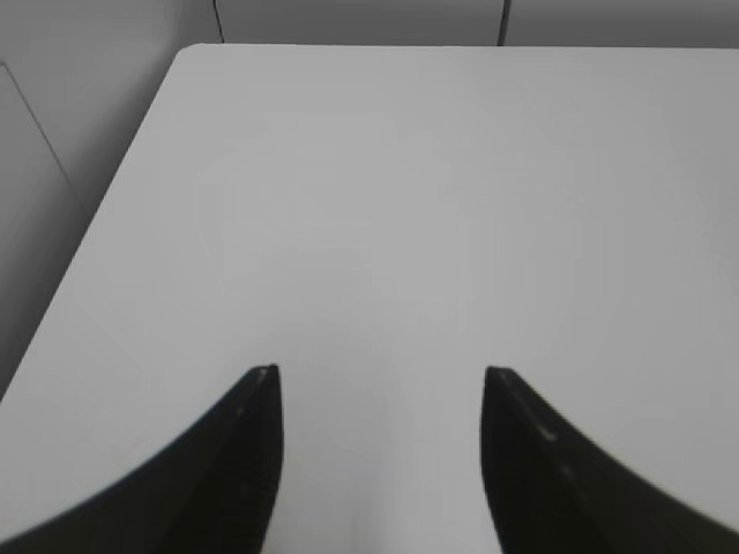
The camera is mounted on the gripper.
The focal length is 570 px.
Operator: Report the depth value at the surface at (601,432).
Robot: Roughly 35.2 cm.
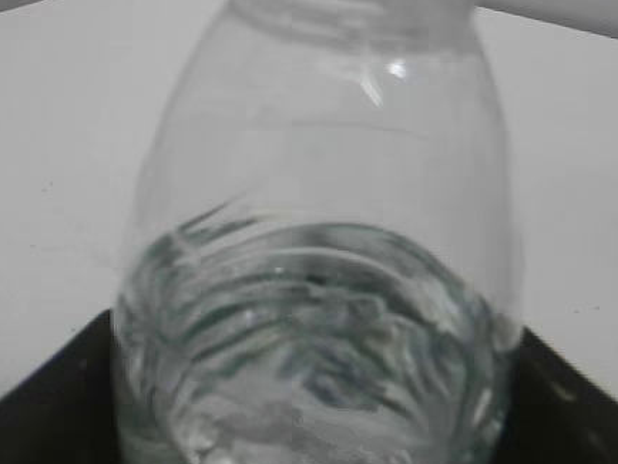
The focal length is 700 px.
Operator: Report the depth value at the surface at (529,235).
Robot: Roughly 27.9 cm.
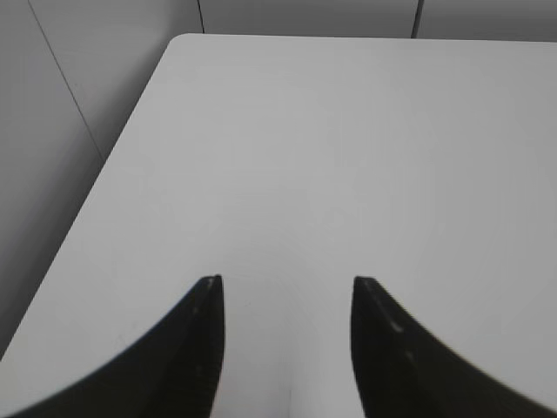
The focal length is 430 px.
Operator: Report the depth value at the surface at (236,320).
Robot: Roughly 35.9 cm.
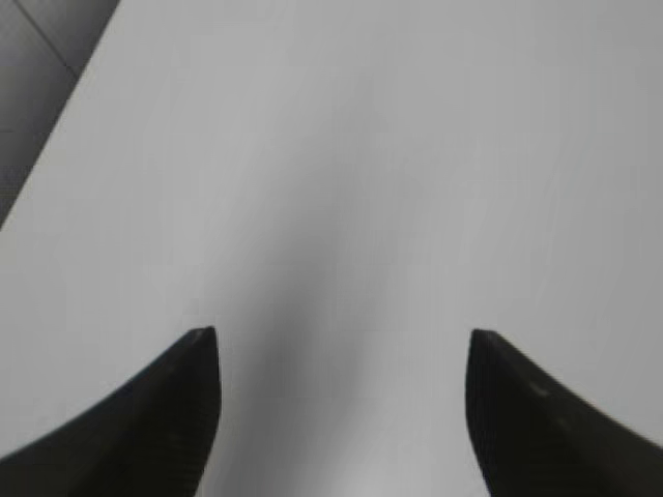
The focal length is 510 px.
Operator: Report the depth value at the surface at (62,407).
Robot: Roughly 30.3 cm.
